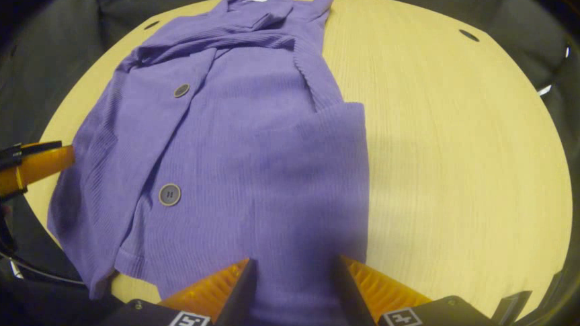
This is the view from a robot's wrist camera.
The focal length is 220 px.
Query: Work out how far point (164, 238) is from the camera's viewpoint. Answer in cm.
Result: 14.5 cm.
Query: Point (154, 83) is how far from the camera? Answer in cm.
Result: 23.4 cm.
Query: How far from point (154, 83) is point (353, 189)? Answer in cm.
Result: 28.7 cm.
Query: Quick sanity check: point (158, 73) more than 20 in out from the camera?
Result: No.
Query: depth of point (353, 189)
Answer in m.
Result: 0.145 m.
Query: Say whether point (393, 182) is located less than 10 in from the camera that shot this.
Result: Yes.
